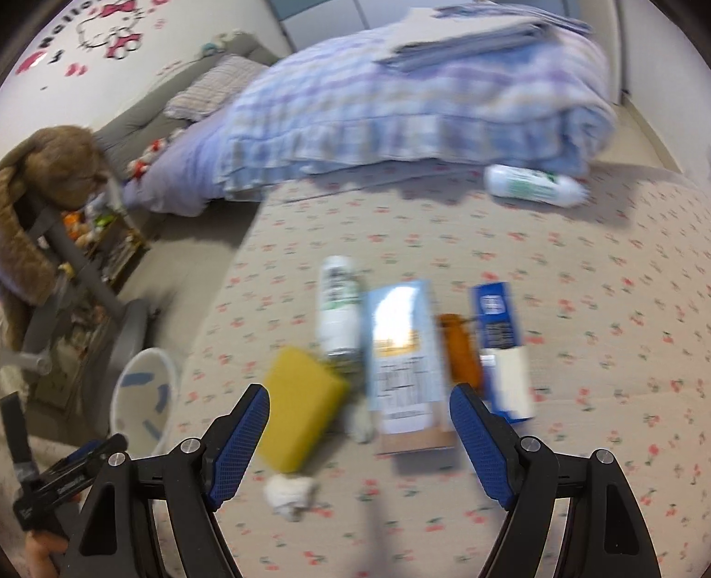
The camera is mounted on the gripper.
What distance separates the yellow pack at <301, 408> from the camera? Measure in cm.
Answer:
18.3 cm
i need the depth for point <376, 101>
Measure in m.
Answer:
0.290 m
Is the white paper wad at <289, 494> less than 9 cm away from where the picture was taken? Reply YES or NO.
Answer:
NO
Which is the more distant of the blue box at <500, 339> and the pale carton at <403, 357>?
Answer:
The pale carton
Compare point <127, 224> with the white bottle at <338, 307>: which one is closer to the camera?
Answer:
The white bottle at <338, 307>
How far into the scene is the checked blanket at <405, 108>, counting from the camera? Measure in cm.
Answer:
27.5 cm
